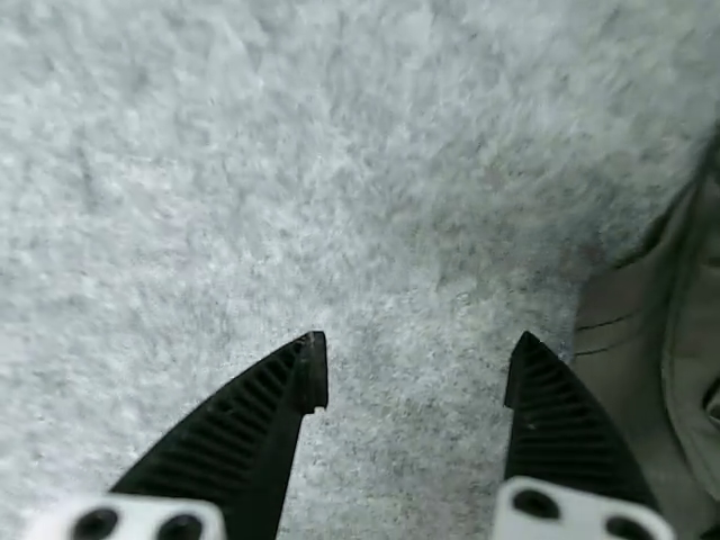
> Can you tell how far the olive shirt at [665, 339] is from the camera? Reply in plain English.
The distance from the camera to the olive shirt at [665, 339] is 6.2 inches.
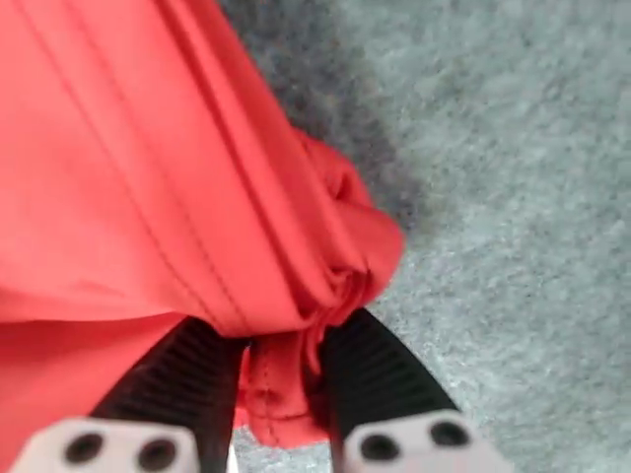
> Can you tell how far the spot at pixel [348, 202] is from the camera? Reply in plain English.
The distance from the camera to the spot at pixel [348, 202] is 4.0 inches.
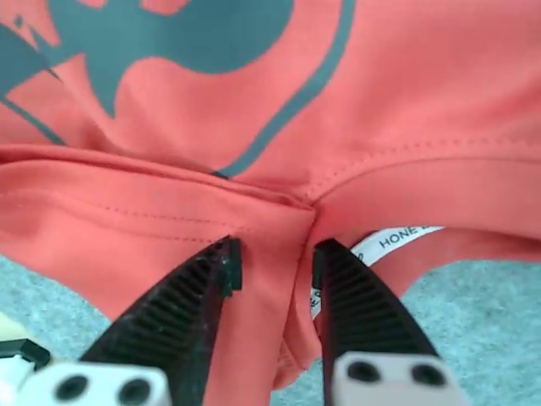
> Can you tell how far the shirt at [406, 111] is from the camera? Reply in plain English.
The distance from the camera to the shirt at [406, 111] is 4.5 inches.
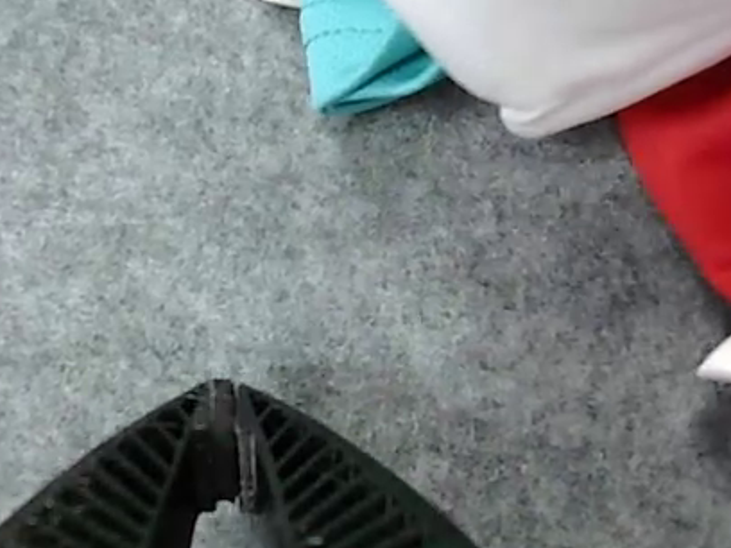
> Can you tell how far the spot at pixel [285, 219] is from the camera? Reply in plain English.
The distance from the camera to the spot at pixel [285, 219] is 5.7 inches.
